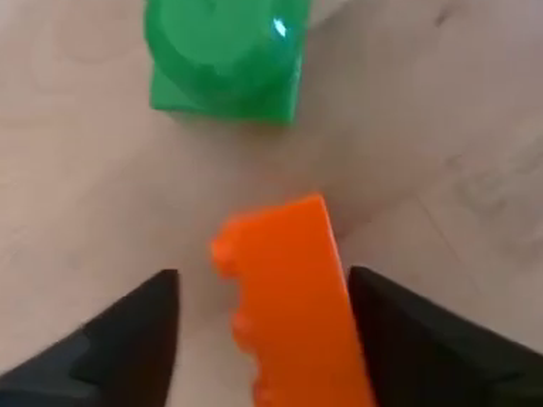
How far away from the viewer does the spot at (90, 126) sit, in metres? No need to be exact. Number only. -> 0.11
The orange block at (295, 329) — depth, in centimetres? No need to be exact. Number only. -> 9
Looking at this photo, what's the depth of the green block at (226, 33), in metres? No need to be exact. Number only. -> 0.08
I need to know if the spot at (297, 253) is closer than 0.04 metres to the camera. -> Nope.
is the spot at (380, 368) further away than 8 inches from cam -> Nope.
